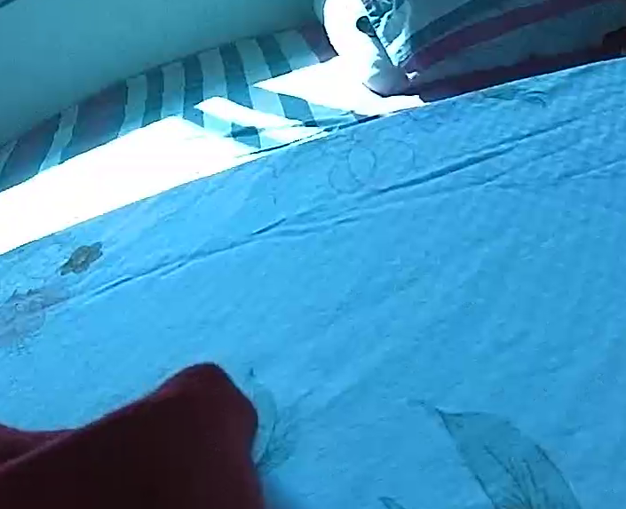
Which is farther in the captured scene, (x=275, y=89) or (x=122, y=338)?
(x=275, y=89)

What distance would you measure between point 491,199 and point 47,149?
4.703ft

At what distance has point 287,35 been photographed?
1.658m

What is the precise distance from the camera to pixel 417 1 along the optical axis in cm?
102.8

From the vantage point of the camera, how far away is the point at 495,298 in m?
0.241

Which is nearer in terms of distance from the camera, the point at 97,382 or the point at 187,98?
the point at 97,382

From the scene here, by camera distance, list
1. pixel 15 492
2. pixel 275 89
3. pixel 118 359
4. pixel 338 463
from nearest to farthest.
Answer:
1. pixel 15 492
2. pixel 338 463
3. pixel 118 359
4. pixel 275 89

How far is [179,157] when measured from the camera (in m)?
1.166

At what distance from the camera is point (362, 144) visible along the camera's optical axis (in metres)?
0.383

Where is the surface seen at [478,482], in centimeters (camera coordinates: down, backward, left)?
(6.3, -17.7, -4.9)

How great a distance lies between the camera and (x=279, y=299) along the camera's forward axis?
0.276 metres

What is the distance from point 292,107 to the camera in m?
1.206

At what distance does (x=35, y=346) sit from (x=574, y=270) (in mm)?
248

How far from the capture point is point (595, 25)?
105.0cm

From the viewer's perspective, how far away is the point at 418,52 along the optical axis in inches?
41.16

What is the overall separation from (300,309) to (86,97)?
65.05 inches

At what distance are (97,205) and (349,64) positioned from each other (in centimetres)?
56.4

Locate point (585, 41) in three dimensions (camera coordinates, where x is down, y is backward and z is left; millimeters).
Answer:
(-392, -1067, -489)

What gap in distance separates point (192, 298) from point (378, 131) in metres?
0.164

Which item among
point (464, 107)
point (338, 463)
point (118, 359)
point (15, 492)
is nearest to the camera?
point (15, 492)

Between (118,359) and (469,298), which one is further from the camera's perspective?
(118,359)

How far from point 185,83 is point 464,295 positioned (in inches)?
56.19

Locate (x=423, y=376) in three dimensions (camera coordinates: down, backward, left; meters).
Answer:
(0.040, -0.218, -0.037)
